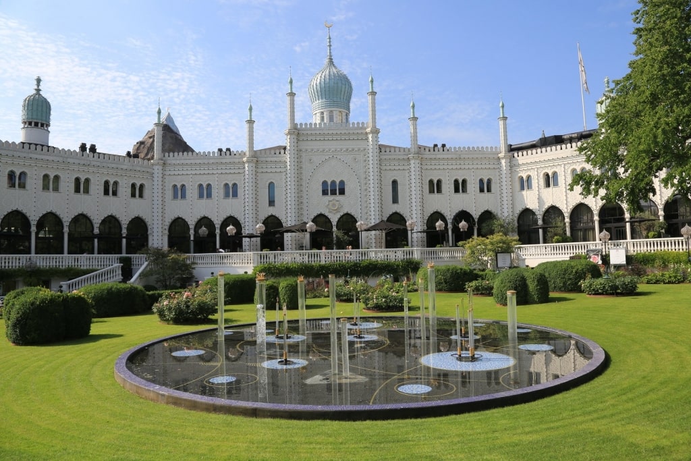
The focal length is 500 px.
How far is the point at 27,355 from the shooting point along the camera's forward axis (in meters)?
13.3

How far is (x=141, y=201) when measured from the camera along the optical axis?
46812 millimetres

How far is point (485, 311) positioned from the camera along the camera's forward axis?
2033cm

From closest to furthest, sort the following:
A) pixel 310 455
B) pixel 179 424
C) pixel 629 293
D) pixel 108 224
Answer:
pixel 310 455
pixel 179 424
pixel 629 293
pixel 108 224

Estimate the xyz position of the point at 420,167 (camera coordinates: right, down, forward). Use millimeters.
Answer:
(7165, -6030, 47688)

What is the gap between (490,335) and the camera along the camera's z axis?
14422mm

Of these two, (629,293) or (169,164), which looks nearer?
(629,293)

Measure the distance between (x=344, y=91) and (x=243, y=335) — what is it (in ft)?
138

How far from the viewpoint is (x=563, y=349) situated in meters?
12.0

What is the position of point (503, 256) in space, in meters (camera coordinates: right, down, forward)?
(10.76, 1.80, 33.91)

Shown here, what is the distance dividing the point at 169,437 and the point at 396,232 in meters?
41.7

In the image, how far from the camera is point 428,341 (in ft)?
44.7

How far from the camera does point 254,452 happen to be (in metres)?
6.41

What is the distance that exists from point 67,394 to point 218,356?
360cm

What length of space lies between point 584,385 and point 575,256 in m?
26.8

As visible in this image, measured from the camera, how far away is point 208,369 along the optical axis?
10.8m

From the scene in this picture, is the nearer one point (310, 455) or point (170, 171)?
point (310, 455)

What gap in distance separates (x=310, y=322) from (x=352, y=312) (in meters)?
3.72

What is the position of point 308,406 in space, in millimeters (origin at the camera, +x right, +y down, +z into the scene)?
(-581, 2734, 7703)

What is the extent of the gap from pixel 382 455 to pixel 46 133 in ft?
187

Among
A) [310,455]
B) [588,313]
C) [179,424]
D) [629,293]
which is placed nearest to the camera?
[310,455]

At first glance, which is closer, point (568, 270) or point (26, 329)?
point (26, 329)

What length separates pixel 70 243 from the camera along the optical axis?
43.4 metres
